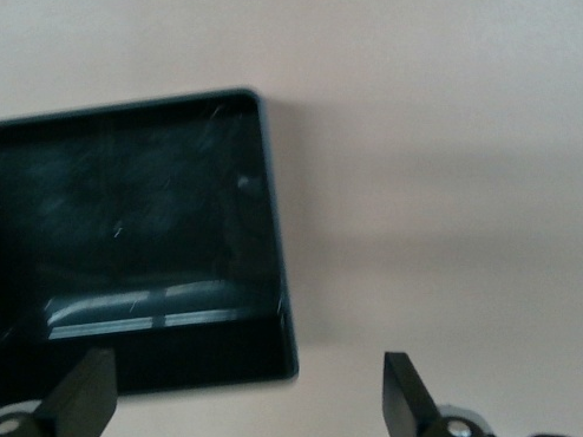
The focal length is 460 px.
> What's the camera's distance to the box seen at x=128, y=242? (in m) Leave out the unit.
0.443
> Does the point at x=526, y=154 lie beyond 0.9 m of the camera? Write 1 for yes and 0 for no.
0
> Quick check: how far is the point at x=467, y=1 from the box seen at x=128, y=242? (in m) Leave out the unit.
0.379
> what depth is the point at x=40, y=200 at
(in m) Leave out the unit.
0.419
